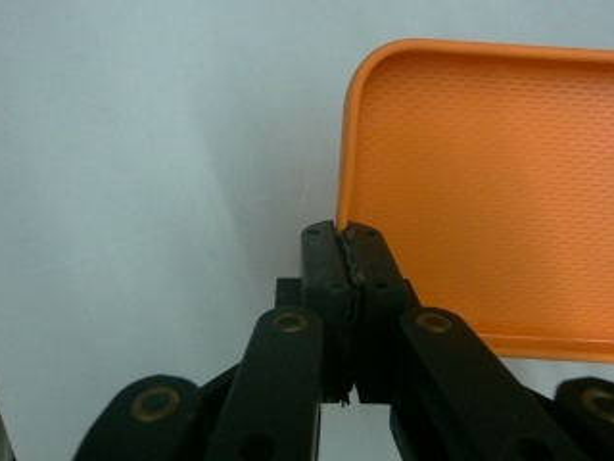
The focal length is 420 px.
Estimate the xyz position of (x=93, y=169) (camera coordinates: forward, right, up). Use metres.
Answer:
(0.143, -0.074, 0.021)

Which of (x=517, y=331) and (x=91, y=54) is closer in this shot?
(x=517, y=331)

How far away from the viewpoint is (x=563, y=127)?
88mm

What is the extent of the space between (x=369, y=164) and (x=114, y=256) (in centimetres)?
9.8

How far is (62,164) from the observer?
0.465 feet

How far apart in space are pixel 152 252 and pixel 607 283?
134 mm

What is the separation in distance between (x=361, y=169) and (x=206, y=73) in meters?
0.09

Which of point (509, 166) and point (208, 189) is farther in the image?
point (208, 189)

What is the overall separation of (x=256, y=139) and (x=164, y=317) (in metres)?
0.07

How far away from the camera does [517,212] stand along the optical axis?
0.313 feet

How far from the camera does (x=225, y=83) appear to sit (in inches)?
6.08

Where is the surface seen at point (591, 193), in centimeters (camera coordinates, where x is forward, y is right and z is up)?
(9.4, 6.4, 0.8)

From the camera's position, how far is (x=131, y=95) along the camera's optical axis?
0.15 m

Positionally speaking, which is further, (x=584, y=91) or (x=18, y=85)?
(x=18, y=85)

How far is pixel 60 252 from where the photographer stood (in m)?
0.14

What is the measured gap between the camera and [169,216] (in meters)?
0.15

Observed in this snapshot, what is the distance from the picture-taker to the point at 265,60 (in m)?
0.16

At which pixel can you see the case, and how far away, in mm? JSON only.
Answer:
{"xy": [532, 183], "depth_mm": 93}
